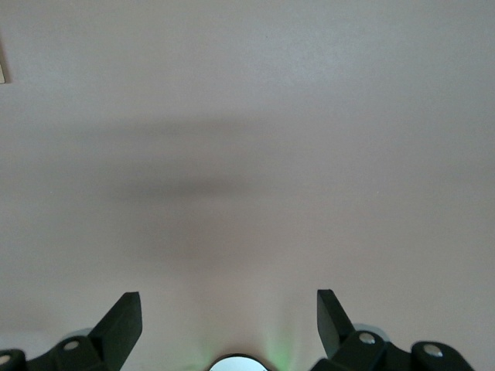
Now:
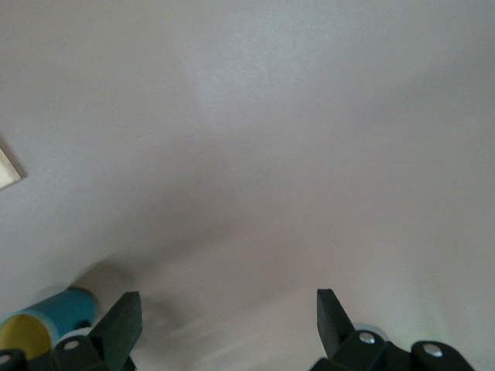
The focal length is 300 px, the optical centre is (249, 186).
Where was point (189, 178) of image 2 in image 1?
[137, 137]
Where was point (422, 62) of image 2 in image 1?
[351, 128]
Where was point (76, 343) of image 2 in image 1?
on the gripper
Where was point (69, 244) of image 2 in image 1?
[24, 146]
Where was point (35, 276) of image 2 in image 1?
out of view
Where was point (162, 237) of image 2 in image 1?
[100, 173]
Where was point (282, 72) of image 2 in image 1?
[240, 88]
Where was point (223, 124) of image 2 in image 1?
[180, 107]
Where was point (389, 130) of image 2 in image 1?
[307, 168]
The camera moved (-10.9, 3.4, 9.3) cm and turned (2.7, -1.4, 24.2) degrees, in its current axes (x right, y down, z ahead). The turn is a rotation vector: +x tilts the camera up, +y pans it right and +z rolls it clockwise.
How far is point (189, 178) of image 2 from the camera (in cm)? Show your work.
Match in image 1: (137, 137)
Lens distortion: small
Without the rotation = (137, 137) rotated by (-2.7, 1.4, -24.2) degrees = (138, 199)
Disparity in x = 138 - 189 = -51 px
Pixels from centre = 138 - 249 = -111 px
Depth = (focal length * move right - pixels from centre * move ahead) / disparity = (300 * (-10.9) - (-111) * 9.3) / (-51) = (-3270 - (-1032.3)) / (-51) = -2237.7 / (-51) = 43.9 cm
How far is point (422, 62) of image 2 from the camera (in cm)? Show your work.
Match in image 1: (351, 128)
Lens distortion: small
Without the rotation = (351, 128) rotated by (-2.7, 1.4, -24.2) degrees = (328, 104)
Disparity in x = 328 - 422 = -94 px
Pixels from centre = 328 - 249 = 79 px
Depth = (focal length * move right - pixels from centre * move ahead) / disparity = (300 * (-10.9) - 79 * 9.3) / (-94) = (-3270 - 734.7) / (-94) = -4004.7 / (-94) = 42.6 cm
